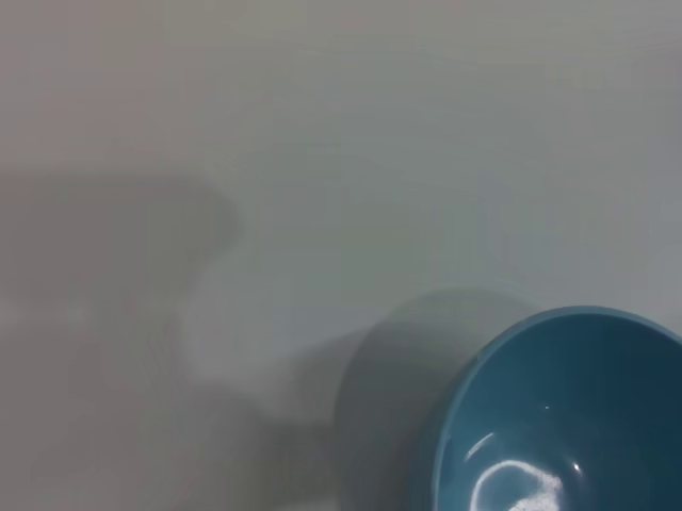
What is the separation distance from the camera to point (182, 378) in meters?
0.28

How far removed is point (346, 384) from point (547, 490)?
0.10 metres

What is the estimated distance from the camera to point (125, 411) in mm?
266

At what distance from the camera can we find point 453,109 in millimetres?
350

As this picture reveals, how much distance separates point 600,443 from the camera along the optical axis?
10.84 inches

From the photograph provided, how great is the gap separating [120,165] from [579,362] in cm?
21.4

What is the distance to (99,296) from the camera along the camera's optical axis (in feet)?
0.90

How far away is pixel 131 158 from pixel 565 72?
9.73 inches

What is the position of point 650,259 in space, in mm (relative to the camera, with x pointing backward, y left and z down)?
(-348, -168, 0)

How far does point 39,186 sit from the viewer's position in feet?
0.92

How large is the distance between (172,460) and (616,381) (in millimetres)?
182

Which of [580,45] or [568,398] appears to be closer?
[568,398]

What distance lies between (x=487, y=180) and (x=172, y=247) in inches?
6.46

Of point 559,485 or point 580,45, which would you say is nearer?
point 559,485

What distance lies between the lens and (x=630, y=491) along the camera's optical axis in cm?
27.1

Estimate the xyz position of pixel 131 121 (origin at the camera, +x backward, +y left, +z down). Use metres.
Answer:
(-0.303, 0.094, -0.063)

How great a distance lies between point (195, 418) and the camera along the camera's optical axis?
272mm

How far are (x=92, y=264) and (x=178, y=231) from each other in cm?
3.9

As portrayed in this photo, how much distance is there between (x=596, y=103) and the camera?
37.5cm

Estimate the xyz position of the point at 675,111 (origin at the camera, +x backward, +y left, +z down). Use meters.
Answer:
(-0.387, -0.201, -0.087)
